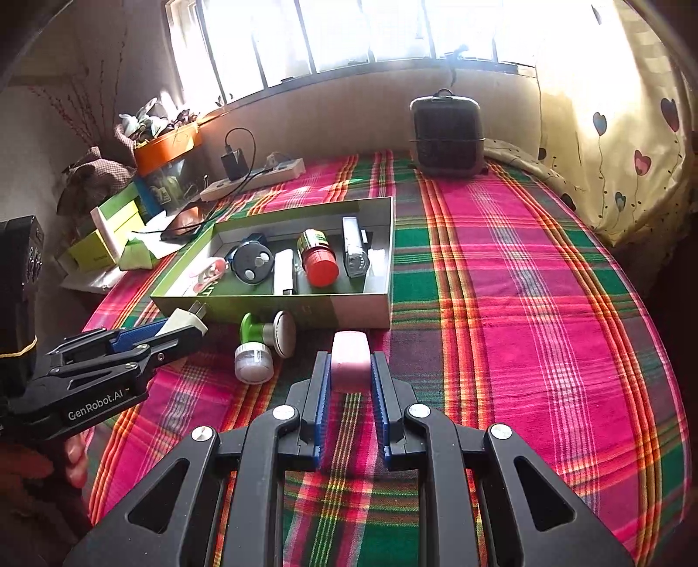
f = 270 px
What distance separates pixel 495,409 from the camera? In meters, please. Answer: 0.130 meters or so.
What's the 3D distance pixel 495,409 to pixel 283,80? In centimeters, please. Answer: The distance is about 74.1 centimeters.
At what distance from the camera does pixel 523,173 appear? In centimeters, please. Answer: It's roughly 37.1 centimeters from the lens.
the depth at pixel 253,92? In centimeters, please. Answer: Somewhere near 52.9 centimeters.
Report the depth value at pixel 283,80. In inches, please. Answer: 19.6 inches from the camera.
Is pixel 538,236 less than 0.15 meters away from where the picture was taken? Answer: No.
